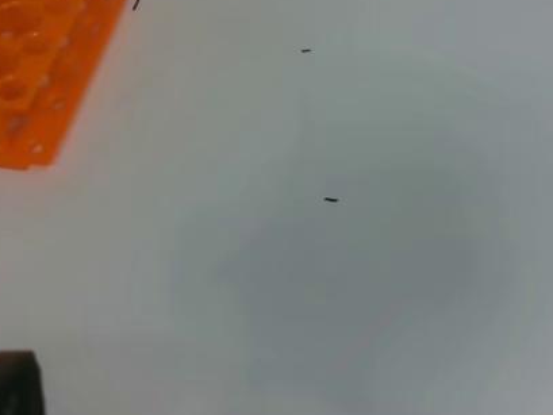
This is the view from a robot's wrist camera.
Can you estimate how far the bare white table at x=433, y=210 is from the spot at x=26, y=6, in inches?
10.4 in
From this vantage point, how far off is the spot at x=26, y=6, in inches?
19.5 in
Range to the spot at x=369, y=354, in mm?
409 mm
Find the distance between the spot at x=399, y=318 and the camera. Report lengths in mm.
421 mm
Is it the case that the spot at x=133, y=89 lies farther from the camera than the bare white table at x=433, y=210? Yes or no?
Yes
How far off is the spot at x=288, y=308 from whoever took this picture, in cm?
42.7 cm
